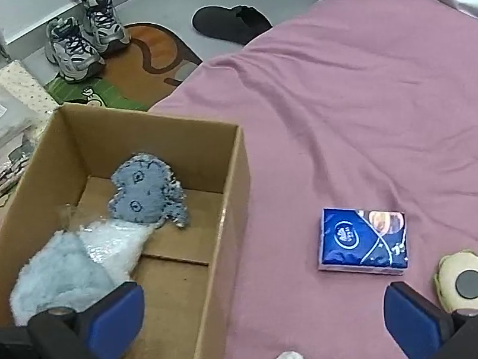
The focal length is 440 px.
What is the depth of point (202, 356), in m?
0.224
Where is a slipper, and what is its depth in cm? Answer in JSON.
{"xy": [231, 21], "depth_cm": 116.5}
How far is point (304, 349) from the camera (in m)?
0.312
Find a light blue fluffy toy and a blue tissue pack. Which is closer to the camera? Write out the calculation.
Light blue fluffy toy: at (57, 282), depth ≈ 24.7 cm
Blue tissue pack: at (361, 241), depth ≈ 34.1 cm
Depths: 24.7 < 34.1
Closer to the camera: light blue fluffy toy
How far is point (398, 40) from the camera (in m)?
0.518
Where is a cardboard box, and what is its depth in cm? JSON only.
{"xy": [231, 202], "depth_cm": 28.8}
